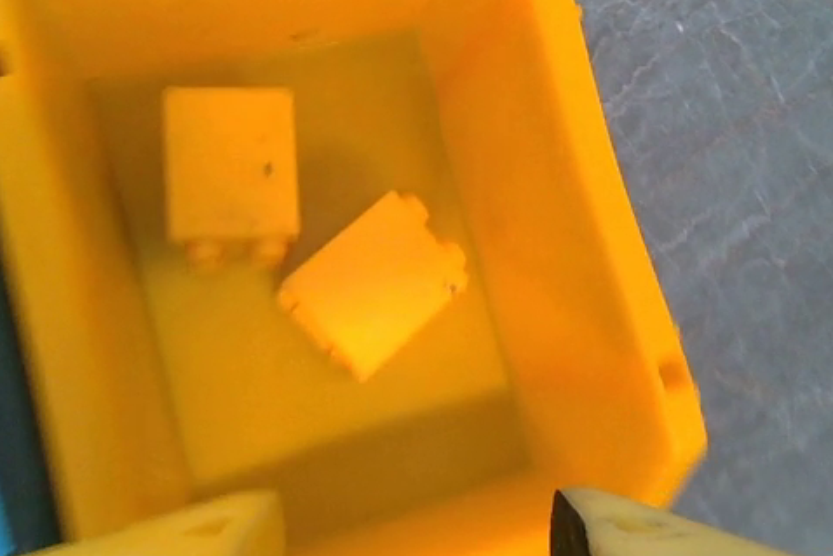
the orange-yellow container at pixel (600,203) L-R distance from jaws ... right: 4.1 centimetres
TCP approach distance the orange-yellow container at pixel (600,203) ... 7.0 centimetres
